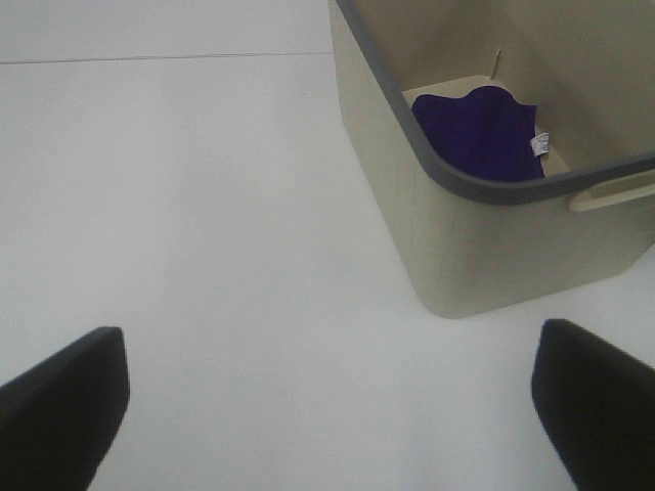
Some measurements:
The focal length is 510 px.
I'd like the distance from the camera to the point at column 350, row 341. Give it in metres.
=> 0.475 m
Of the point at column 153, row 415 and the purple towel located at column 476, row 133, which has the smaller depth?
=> the point at column 153, row 415
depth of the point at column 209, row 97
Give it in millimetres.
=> 680 mm
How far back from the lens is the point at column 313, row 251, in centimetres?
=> 53.4 cm
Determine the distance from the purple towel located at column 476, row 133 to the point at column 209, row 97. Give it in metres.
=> 0.346 m
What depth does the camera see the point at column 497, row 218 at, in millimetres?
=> 335 mm
